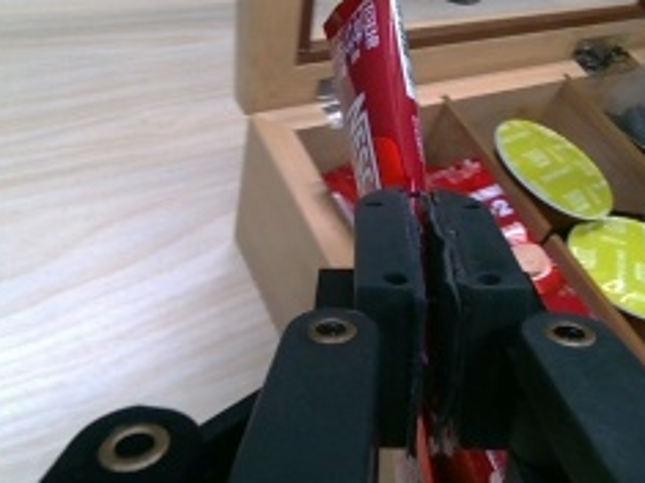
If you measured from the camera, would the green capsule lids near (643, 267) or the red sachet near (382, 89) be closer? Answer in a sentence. Out of the green capsule lids near (643, 267) and the red sachet near (382, 89), closest to the camera is the red sachet.
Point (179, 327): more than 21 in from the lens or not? no
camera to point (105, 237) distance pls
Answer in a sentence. The depth of point (105, 237) is 25.7 cm.
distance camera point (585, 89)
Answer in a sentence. The distance between the lens and point (585, 89) is 26.3 cm.
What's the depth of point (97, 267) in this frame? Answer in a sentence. From where the picture was taken, point (97, 267) is about 24.9 cm away.
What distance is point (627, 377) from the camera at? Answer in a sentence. The distance between the lens and point (627, 377) is 6.1 cm.
